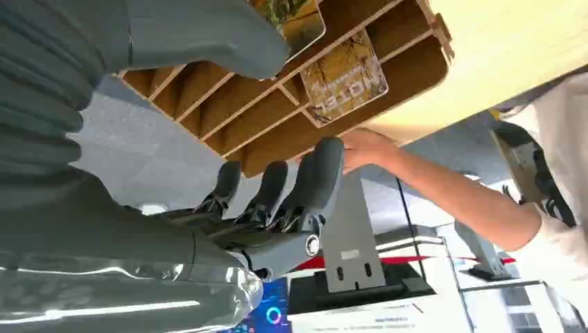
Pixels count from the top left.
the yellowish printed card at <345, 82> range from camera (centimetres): 17.8
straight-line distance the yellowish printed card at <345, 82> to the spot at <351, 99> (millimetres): 11
